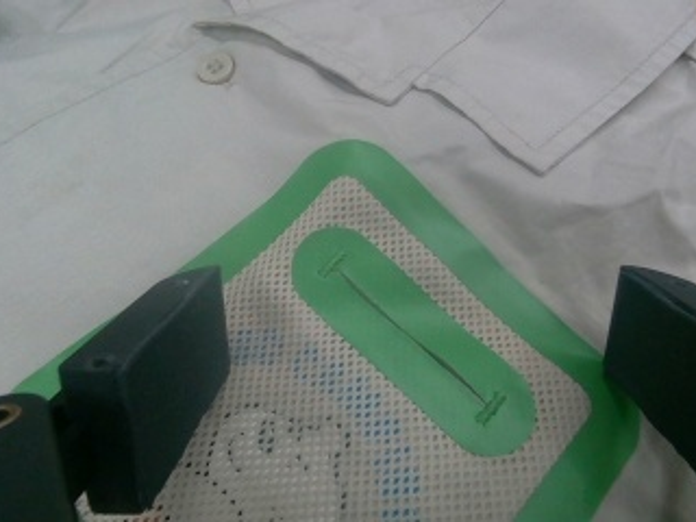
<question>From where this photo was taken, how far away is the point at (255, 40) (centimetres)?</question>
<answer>13.1 cm.</answer>
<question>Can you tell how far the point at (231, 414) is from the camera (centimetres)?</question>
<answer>9.4 cm.</answer>
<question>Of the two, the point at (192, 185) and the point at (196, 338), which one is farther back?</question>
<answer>The point at (192, 185).</answer>
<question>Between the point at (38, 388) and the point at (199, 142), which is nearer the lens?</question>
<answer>The point at (38, 388).</answer>
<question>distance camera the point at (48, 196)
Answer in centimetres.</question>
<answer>11.6 cm.</answer>
